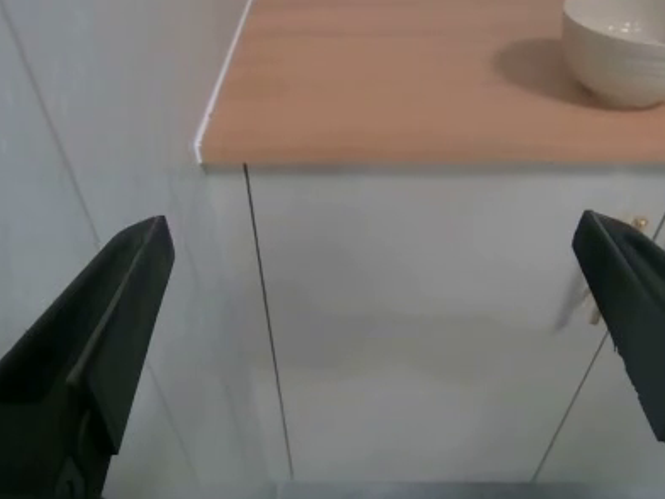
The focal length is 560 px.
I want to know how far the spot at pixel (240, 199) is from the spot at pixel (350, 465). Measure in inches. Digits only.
23.4
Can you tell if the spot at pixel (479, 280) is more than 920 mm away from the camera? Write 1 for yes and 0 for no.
0
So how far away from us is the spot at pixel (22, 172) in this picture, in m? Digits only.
0.183
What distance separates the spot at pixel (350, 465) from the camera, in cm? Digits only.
89.2
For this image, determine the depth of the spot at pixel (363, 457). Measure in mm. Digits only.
869
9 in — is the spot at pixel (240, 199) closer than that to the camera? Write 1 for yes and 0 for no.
0
